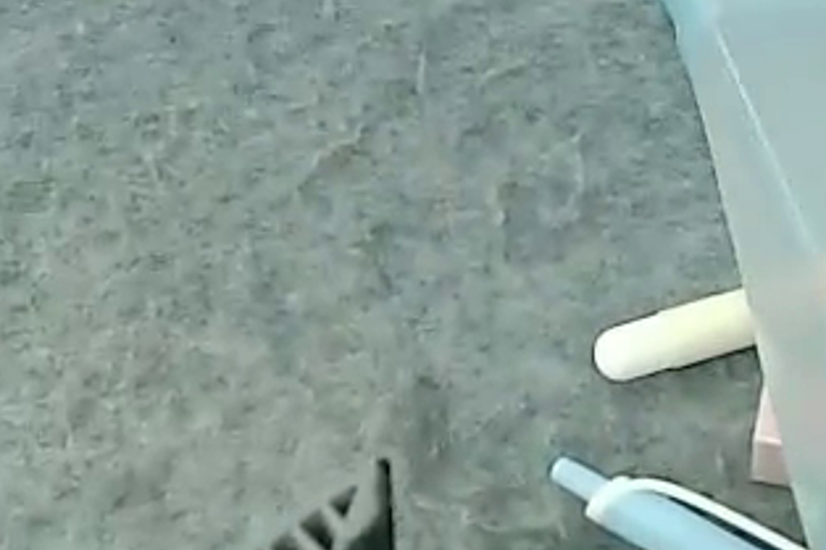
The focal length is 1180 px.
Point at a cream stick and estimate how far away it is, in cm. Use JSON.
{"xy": [677, 340], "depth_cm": 22.9}
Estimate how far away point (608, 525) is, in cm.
21.0
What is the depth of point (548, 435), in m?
0.23
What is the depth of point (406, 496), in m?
0.22
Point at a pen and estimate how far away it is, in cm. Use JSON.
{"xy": [727, 548], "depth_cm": 20.2}
